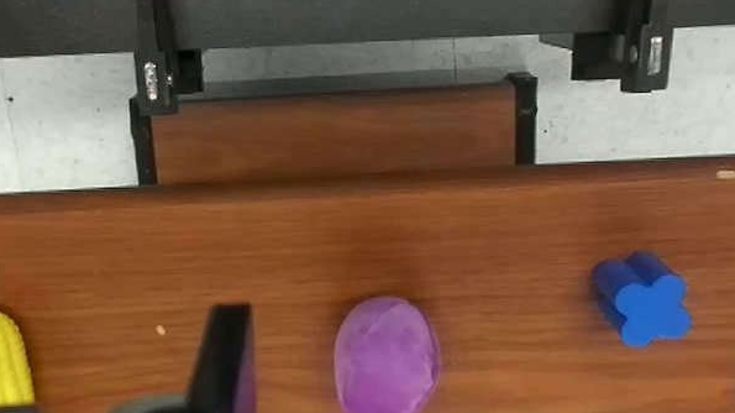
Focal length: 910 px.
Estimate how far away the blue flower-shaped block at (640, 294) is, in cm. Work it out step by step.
Real span: about 4.8 cm
Opposite edges: (632, 254), (651, 342)
Span in the image = sqrt((651 - 632)^2 + (342 - 254)^2) = 90 px
Depth = focal length * real span / span in the image = 910 * 4.8 / 90 = 48.5 cm
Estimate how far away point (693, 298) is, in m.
0.504
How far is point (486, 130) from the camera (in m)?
0.653
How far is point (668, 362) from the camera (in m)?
0.517
